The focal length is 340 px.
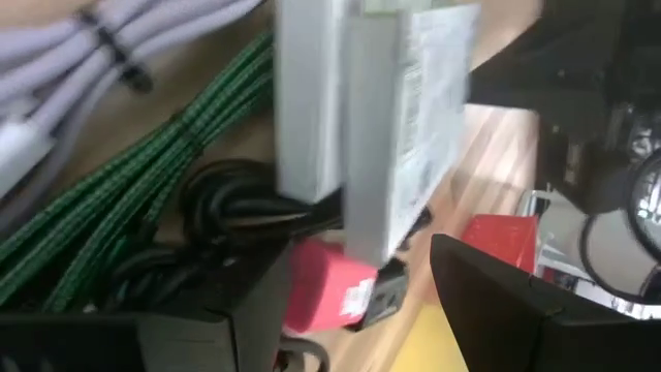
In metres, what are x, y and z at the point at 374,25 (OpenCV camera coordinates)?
(0.011, -0.042, 0.086)

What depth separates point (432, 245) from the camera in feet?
0.348

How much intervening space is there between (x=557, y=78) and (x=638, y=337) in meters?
0.186

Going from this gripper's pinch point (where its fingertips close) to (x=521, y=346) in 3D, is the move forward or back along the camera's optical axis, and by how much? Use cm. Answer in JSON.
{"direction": "back", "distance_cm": 4.5}

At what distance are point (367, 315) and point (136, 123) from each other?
12.2cm

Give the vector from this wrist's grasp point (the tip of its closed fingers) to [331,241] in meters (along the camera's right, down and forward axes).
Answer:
(-0.011, 0.003, 0.025)

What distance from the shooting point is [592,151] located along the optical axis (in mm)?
206

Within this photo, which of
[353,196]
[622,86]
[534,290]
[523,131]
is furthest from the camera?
[523,131]

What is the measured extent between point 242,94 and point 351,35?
3.6 cm

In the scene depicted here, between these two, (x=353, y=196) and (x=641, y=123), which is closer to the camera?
(x=353, y=196)

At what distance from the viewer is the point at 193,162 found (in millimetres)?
102

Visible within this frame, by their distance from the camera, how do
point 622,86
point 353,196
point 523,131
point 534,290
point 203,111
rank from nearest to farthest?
point 534,290 → point 203,111 → point 353,196 → point 622,86 → point 523,131

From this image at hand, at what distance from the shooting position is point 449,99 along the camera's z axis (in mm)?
146

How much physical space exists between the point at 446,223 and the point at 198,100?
0.853 feet

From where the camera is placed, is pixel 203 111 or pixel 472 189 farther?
pixel 472 189

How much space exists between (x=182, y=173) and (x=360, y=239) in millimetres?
64

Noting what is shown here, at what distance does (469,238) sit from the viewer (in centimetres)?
34.2

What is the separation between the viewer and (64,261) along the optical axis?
0.076m

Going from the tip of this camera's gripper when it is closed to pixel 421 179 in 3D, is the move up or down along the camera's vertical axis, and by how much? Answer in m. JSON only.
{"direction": "up", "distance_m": 0.022}

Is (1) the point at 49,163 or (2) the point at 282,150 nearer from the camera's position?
(1) the point at 49,163

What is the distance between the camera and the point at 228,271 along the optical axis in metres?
0.076

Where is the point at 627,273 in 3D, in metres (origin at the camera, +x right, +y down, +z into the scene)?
(0.376, 0.109, 0.423)

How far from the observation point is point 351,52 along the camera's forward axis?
0.092 m

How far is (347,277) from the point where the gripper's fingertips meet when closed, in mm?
29

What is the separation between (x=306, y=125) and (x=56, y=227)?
0.064m

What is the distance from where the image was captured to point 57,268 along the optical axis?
7.6 cm

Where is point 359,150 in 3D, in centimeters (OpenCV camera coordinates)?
(0.9, -1.2, 10.5)
